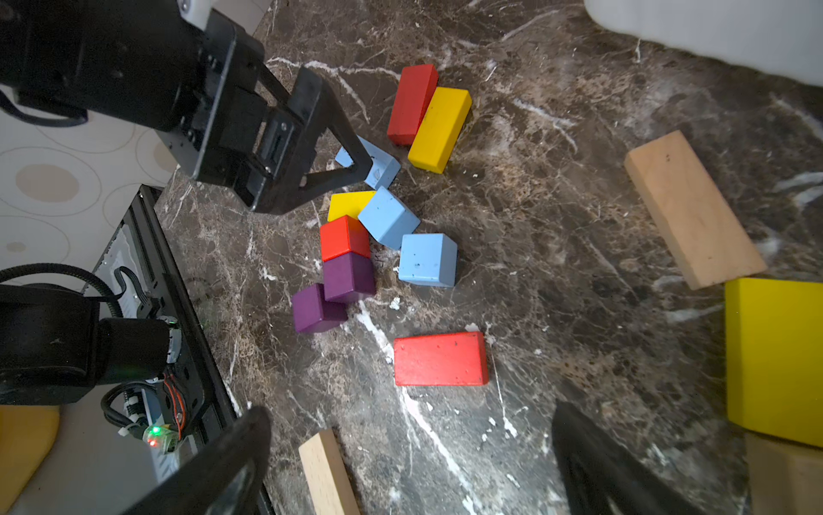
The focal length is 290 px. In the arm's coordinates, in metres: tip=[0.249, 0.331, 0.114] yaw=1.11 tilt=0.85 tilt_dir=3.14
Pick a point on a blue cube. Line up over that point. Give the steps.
Blue cube: pixel (430, 251)
Going straight down, the gripper lands at: (479, 386)
Error right in the image ≈ -0.023 m
Error up in the image ≈ 0.077 m
Image right, in the arm's axes = (cos(yaw), sin(yaw)) = (cos(1.11), sin(1.11)) = (0.445, 0.896)
Image up, in the arm's axes = (-sin(yaw), cos(yaw)) = (-0.896, 0.445)
Move = error right × image right + error up × image up = -0.023 × (0.445, 0.896) + 0.077 × (-0.896, 0.445) = (-0.079, 0.014) m
Goal = tip + move = (0.249, 0.331) + (-0.079, 0.014) = (0.170, 0.345) m
Distance to move = √((-0.079)² + 0.014²) = 0.080 m
Lined up before the move (within 0.02 m)? 0.080 ≥ 0.02, so no
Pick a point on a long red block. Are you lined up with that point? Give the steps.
Long red block: pixel (444, 360)
Going straight down, the gripper lands at: (479, 386)
Error right in the image ≈ -0.021 m
Error up in the image ≈ 0.014 m
Image right, in the arm's axes = (cos(yaw), sin(yaw)) = (cos(1.11), sin(1.11)) = (0.445, 0.896)
Image up, in the arm's axes = (-sin(yaw), cos(yaw)) = (-0.896, 0.445)
Move = error right × image right + error up × image up = -0.021 × (0.445, 0.896) + 0.014 × (-0.896, 0.445) = (-0.022, -0.013) m
Goal = tip + move = (0.249, 0.331) + (-0.022, -0.013) = (0.227, 0.318) m
Distance to move = √((-0.022)² + (-0.013)²) = 0.026 m
Lined up (within 0.02 m)? 0.026 ≥ 0.02, so no
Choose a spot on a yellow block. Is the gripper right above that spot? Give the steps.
Yellow block: pixel (450, 104)
Going straight down, the gripper lands at: (479, 386)
Error right in the image ≈ -0.009 m
Error up in the image ≈ 0.189 m
Image right, in the arm's axes = (cos(yaw), sin(yaw)) = (cos(1.11), sin(1.11)) = (0.445, 0.896)
Image up, in the arm's axes = (-sin(yaw), cos(yaw)) = (-0.896, 0.445)
Move = error right × image right + error up × image up = -0.009 × (0.445, 0.896) + 0.189 × (-0.896, 0.445) = (-0.173, 0.076) m
Goal = tip + move = (0.249, 0.331) + (-0.173, 0.076) = (0.076, 0.407) m
Distance to move = √((-0.173)² + 0.076²) = 0.189 m
Lined up (within 0.02 m)? 0.189 ≥ 0.02, so no
